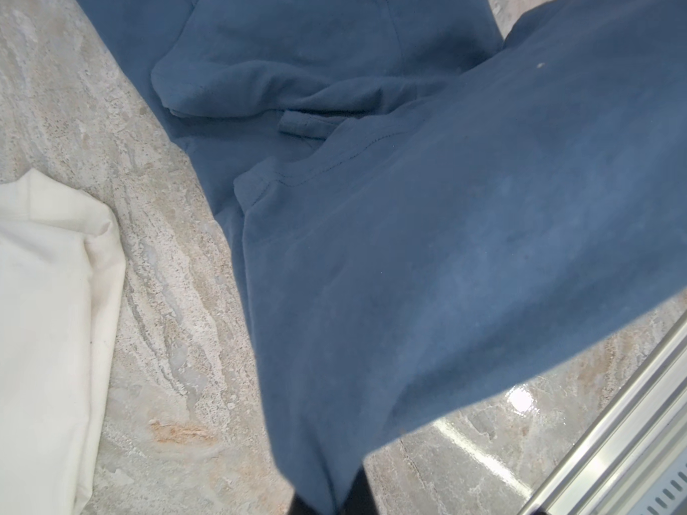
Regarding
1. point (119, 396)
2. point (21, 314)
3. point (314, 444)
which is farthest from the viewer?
point (119, 396)

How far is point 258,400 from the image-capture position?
0.285 metres

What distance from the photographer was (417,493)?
315 mm

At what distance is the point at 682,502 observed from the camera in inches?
13.68

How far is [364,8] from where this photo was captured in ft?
0.800

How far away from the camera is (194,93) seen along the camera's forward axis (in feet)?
0.764

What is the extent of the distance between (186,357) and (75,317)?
8.4 centimetres

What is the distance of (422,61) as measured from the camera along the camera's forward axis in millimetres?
251

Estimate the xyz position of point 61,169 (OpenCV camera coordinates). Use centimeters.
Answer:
(-21.0, -6.1, 24.4)

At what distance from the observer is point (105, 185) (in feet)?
0.816

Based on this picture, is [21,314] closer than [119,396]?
Yes

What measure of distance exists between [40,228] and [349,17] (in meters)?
0.267

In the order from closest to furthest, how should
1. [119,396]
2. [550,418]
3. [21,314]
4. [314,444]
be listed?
[314,444] < [21,314] < [119,396] < [550,418]

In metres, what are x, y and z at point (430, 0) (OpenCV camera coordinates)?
(0.062, -0.173, 0.246)

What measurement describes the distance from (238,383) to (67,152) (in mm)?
211

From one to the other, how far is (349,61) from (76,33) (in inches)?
7.56

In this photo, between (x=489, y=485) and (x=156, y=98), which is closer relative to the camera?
(x=156, y=98)

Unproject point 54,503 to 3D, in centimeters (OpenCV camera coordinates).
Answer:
(-22.8, 18.2, 25.6)

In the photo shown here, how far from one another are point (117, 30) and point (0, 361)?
0.233m

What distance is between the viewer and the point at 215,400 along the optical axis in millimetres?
282

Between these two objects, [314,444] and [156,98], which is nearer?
[314,444]

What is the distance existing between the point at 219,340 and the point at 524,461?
0.304 m

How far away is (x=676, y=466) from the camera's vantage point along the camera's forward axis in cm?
34.1
